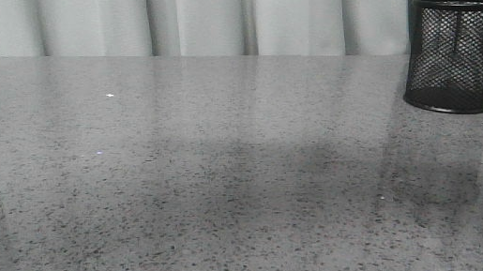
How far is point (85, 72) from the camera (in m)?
0.721
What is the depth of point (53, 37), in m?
0.707
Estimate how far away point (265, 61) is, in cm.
68.4
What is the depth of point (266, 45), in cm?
67.5
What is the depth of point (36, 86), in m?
0.692
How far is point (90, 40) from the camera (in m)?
0.704
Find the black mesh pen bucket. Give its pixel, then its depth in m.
(458, 71), 0.409 m
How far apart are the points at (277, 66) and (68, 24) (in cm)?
32.0
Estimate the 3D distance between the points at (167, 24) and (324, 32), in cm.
23.5
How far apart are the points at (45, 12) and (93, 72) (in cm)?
10.9
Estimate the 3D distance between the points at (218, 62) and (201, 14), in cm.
7.2
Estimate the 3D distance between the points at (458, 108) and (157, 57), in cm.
45.6
